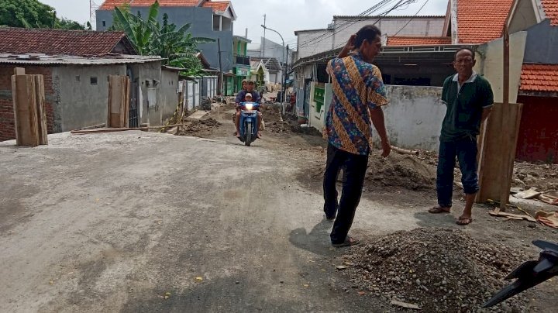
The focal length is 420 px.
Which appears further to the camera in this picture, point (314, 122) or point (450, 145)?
point (314, 122)

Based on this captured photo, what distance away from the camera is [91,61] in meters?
12.5

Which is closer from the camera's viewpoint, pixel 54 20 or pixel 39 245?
pixel 39 245

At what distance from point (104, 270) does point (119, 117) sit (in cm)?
882

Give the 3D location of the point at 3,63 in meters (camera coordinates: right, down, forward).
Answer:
(-7.49, -2.54, 11.36)

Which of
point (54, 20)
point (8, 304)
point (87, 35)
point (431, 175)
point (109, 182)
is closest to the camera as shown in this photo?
point (8, 304)

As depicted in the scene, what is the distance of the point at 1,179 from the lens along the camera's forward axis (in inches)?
210

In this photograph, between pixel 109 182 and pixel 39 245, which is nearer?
pixel 39 245

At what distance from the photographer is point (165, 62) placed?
22.8 metres

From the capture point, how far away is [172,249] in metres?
3.48

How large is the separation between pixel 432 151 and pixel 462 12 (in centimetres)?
906

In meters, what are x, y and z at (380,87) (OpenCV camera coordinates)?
(0.86, -0.58, 3.54)

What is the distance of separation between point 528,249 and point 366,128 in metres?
1.93

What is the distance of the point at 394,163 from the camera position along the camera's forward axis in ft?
22.2

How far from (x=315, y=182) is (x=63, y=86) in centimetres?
909

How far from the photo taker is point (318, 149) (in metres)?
11.2

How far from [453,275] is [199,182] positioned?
3597 millimetres

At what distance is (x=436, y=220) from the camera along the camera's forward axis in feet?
15.5

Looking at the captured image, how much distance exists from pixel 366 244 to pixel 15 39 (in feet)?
67.5

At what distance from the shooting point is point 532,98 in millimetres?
11930

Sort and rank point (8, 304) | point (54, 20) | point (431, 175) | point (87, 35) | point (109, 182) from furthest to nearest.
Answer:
point (54, 20) → point (87, 35) → point (431, 175) → point (109, 182) → point (8, 304)

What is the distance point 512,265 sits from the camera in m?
3.35

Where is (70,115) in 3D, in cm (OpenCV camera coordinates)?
(-616, -122, 1232)
